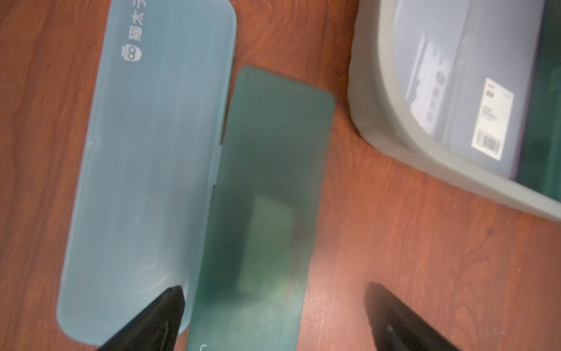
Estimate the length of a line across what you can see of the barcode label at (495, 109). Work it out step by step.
Actual size ≈ 5.6 cm
Edge pixels: (485, 154), (501, 85)
Size in pixels = √((501 - 485)² + (154 - 85)²) = 71 px
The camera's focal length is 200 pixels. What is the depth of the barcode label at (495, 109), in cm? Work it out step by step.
Distance = focal length × actual size / size in pixels = 200 × 5.6 / 71 = 15.8 cm
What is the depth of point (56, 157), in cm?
12.5
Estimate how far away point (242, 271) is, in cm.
12.3
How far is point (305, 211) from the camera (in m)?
0.131
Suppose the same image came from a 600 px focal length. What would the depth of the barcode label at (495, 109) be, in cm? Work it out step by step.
Distance = focal length × actual size / size in pixels = 600 × 5.6 / 71 = 47.3 cm
